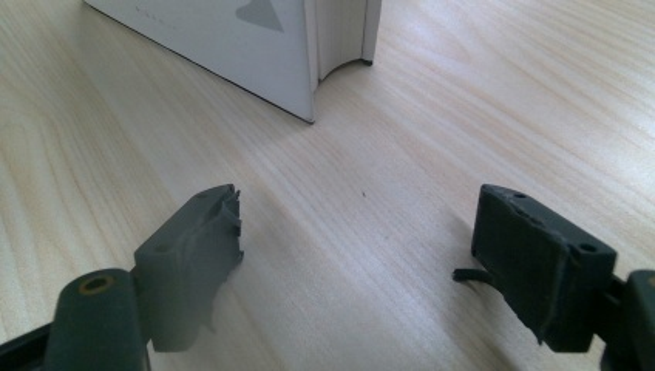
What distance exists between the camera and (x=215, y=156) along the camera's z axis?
4.81 inches

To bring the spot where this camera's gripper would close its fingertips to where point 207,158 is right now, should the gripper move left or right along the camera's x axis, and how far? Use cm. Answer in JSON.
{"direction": "left", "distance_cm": 5.2}

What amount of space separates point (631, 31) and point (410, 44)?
0.10m

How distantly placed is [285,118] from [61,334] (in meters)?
0.10

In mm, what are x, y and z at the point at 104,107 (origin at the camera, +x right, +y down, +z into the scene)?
(-90, -31, 134)

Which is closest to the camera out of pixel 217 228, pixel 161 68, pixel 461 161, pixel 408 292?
pixel 217 228

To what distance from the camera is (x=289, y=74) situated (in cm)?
11.9

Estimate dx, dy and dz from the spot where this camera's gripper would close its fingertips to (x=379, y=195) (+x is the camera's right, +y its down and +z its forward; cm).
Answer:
(0.9, -0.3, 0.2)

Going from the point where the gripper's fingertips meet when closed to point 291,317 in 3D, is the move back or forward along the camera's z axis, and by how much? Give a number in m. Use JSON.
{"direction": "back", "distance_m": 0.018}

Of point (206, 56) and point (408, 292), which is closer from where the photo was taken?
point (408, 292)

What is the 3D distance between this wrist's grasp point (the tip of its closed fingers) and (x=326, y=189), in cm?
1.1

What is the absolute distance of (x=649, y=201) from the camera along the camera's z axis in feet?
0.37

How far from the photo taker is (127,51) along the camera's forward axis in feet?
0.49

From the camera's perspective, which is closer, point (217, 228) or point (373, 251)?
point (217, 228)

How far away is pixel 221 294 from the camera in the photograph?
0.10 meters

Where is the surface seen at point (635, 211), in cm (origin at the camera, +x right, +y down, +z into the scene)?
(10.3, 0.9, 11.1)

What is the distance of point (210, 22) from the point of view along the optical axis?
0.11 m

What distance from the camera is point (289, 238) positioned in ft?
0.35

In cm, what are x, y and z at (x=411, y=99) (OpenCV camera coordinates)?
(3.4, -3.5, 13.6)

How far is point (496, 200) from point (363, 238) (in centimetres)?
4.2

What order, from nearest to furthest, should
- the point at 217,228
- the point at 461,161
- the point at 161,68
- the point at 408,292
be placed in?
the point at 217,228 < the point at 408,292 < the point at 461,161 < the point at 161,68

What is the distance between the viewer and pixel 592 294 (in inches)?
2.38

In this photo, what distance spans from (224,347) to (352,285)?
0.129ft

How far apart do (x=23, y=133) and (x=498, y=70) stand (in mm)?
193

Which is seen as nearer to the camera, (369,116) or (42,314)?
(42,314)

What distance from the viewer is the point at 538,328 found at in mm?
67

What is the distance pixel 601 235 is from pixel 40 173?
0.19 metres
